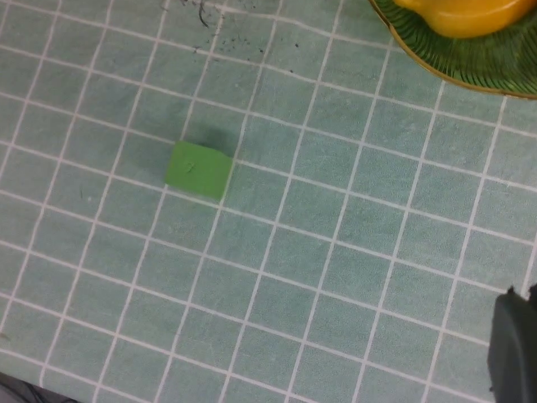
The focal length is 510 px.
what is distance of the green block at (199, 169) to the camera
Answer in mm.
The depth is 387mm.

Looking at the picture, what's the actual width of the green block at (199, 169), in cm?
Approximately 4.7cm.

